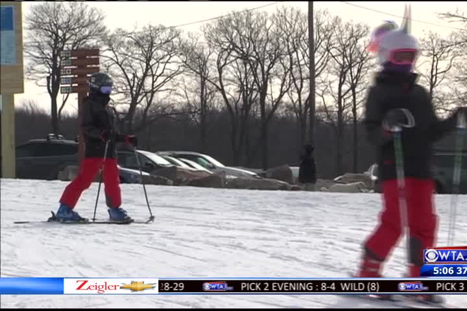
(1) I need to know if the child skier seen at <416, 149> is closer than 200 cm to the camera.
Solution: No.
(2) I need to know if the white and pink ski helmet seen at <395, 42> is closer than 300 cm to the camera.
Solution: No.
(3) I need to know if pixel <344, 63> is closer than 300 cm to the camera.
Solution: No.
(4) I need to know if pixel <185, 90> is closer than 1000 cm to the camera.
Solution: Yes.
(5) I need to know if pixel <241, 129> is closer than 900 cm to the camera.
Solution: Yes.
(6) I need to know if pixel <320, 116> is closer than 790 cm to the camera.
Solution: Yes.
